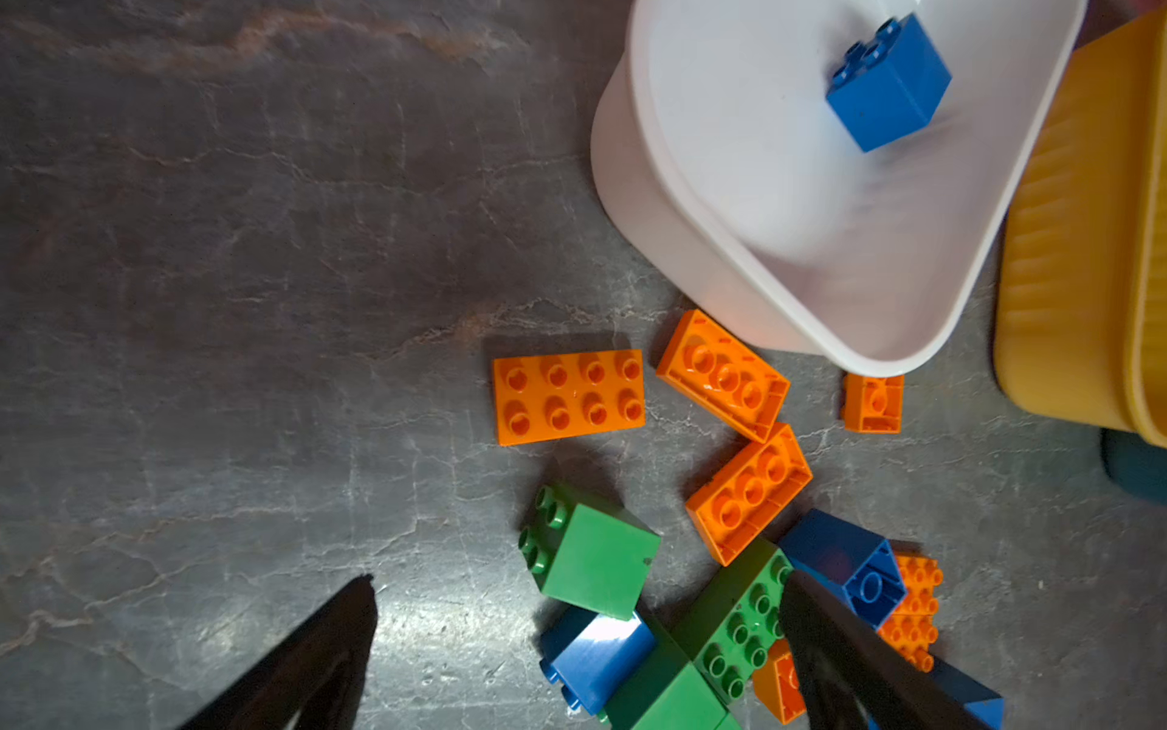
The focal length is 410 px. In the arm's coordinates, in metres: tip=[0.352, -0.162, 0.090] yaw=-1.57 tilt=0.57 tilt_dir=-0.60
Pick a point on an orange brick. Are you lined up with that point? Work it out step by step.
Orange brick: pixel (711, 366)
Where the gripper would land: (509, 494)
Gap right in the picture ≈ 0.090 m
Gap up in the picture ≈ 0.048 m
Picture right, in the arm's axes = (cos(yaw), sin(yaw)) = (cos(-1.57), sin(-1.57)) = (0.001, -1.000)
Picture up, in the arm's axes = (-sin(yaw), cos(yaw)) = (1.000, 0.001)
Move = gap right * picture right + gap up * picture up = 0.090 * (0.001, -1.000) + 0.048 * (1.000, 0.001) = (0.048, -0.090) m
New position = tip + move = (0.352, -0.162) + (0.048, -0.090) = (0.400, -0.252) m
Length of the move = sqrt(0.048^2 + (-0.090)^2) = 0.102 m
Lined up (within 0.02 m)? 0.102 >= 0.02, so no
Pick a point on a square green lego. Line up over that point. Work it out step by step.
Square green lego: pixel (585, 543)
Where the gripper would land: (509, 494)
Gap right in the picture ≈ 0.022 m
Gap up in the picture ≈ -0.011 m
Picture right, in the arm's axes = (cos(yaw), sin(yaw)) = (cos(-1.57), sin(-1.57)) = (0.001, -1.000)
Picture up, in the arm's axes = (-sin(yaw), cos(yaw)) = (1.000, 0.001)
Move = gap right * picture right + gap up * picture up = 0.022 * (0.001, -1.000) + (-0.011) * (1.000, 0.001) = (-0.011, -0.022) m
New position = tip + move = (0.352, -0.162) + (-0.011, -0.022) = (0.341, -0.184) m
Length of the move = sqrt((-0.011)^2 + (-0.022)^2) = 0.025 m
Lined up before moving (within 0.02 m)? 0.025 >= 0.02, so no
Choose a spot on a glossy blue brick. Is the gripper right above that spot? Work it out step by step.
Glossy blue brick: pixel (593, 647)
Where the gripper would land: (509, 494)
Gap right in the picture ≈ 0.031 m
Gap up in the picture ≈ -0.058 m
Picture right, in the arm's axes = (cos(yaw), sin(yaw)) = (cos(-1.57), sin(-1.57)) = (0.001, -1.000)
Picture up, in the arm's axes = (-sin(yaw), cos(yaw)) = (1.000, 0.001)
Move = gap right * picture right + gap up * picture up = 0.031 * (0.001, -1.000) + (-0.058) * (1.000, 0.001) = (-0.058, -0.031) m
New position = tip + move = (0.352, -0.162) + (-0.058, -0.031) = (0.294, -0.193) m
Length of the move = sqrt((-0.058)^2 + (-0.031)^2) = 0.066 m
Lined up (within 0.02 m)? 0.066 >= 0.02, so no
